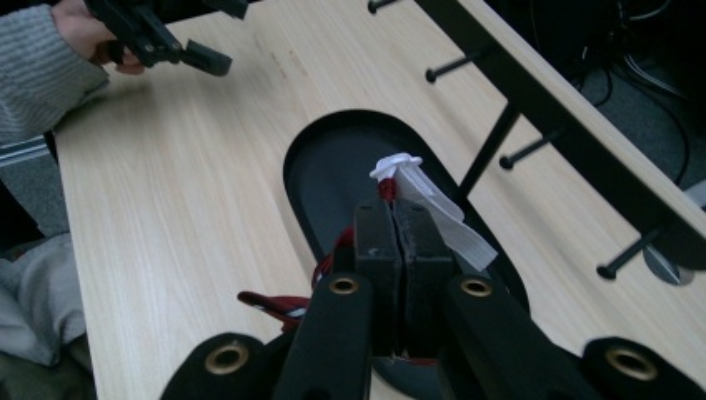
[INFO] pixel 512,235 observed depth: 37.0 cm
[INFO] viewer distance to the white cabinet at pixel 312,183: white cabinet not visible
